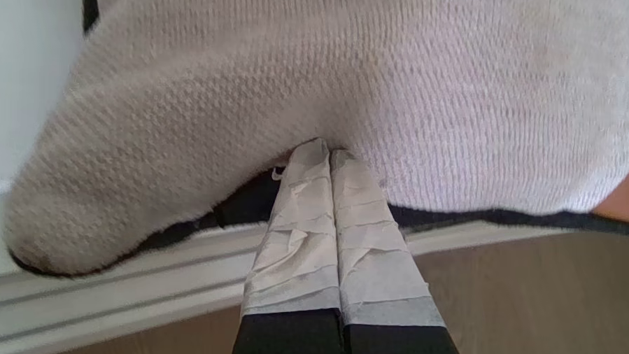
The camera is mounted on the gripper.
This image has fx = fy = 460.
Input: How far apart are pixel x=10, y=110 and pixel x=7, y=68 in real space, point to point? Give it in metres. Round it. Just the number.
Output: 0.02
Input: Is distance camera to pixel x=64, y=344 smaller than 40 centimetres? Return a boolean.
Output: False
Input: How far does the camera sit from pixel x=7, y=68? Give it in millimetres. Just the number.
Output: 184
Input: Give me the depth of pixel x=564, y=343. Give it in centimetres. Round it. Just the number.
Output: 116
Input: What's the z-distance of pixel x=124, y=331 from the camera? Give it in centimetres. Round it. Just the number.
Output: 60
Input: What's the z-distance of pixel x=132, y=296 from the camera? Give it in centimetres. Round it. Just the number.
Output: 61
